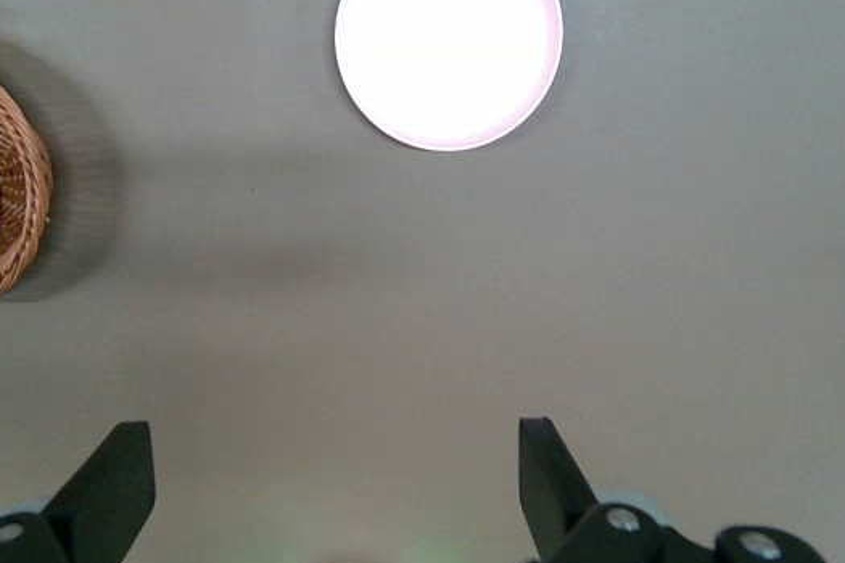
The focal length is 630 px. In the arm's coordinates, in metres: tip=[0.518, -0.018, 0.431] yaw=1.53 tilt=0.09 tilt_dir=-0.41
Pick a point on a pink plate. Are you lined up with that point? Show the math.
Pink plate: at (449, 20)
Where the gripper would land: (376, 174)
Gap right in the picture ≈ 0.066 m
Gap up in the picture ≈ 0.139 m
Picture right, in the arm's axes = (cos(yaw), sin(yaw)) = (cos(1.53), sin(1.53)) = (0.041, 0.999)
Picture up, in the arm's axes = (-sin(yaw), cos(yaw)) = (-0.999, 0.041)
Move = gap right · picture right + gap up · picture up = 0.066 · (0.041, 0.999) + 0.139 · (-0.999, 0.041) = (-0.136, 0.072) m
Target = tip + move = (0.518, -0.018) + (-0.136, 0.072) = (0.382, 0.054) m
Length of the move = √((-0.136)² + 0.072²) = 0.154 m
Lined up (within 0.02 m)? 0.154 ≥ 0.02, so no
